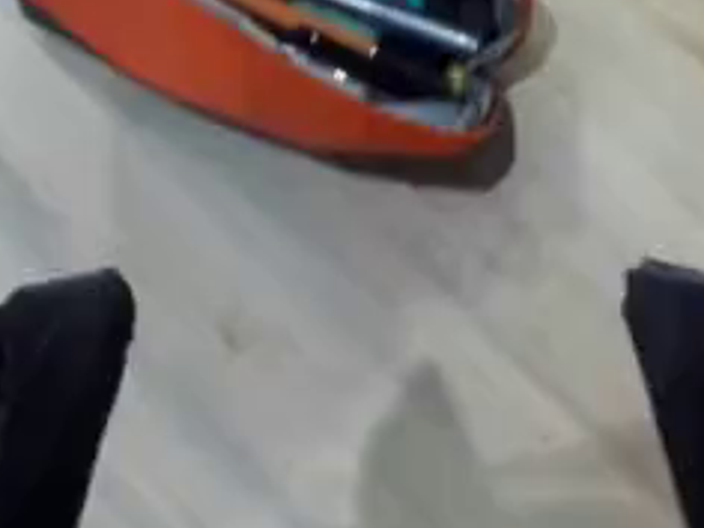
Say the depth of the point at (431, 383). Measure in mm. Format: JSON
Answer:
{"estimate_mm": 440}
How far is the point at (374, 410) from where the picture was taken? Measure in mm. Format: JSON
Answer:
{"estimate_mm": 443}
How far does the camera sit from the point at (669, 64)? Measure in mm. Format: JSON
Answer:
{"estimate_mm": 432}
